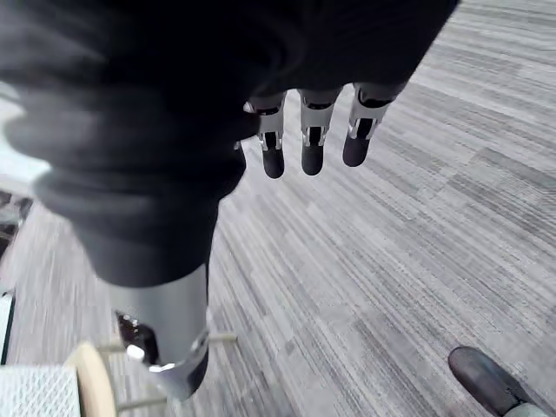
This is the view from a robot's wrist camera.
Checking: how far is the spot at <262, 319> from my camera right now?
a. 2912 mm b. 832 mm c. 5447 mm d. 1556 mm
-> b
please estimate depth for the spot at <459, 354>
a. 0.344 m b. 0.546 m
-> b
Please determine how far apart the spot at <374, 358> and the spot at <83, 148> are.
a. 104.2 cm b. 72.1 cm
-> b
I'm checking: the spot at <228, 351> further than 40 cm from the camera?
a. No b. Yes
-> b
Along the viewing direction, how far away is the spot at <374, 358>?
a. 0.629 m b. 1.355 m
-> a
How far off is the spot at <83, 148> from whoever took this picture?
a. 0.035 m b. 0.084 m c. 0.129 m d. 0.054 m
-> d
